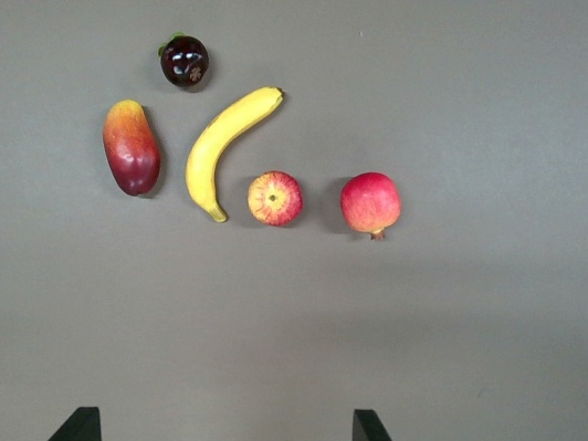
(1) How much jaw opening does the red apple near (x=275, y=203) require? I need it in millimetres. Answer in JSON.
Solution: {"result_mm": 67}
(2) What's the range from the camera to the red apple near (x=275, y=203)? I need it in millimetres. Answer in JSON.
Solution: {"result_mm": 537}
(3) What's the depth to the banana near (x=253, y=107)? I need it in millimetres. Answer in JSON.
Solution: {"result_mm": 549}
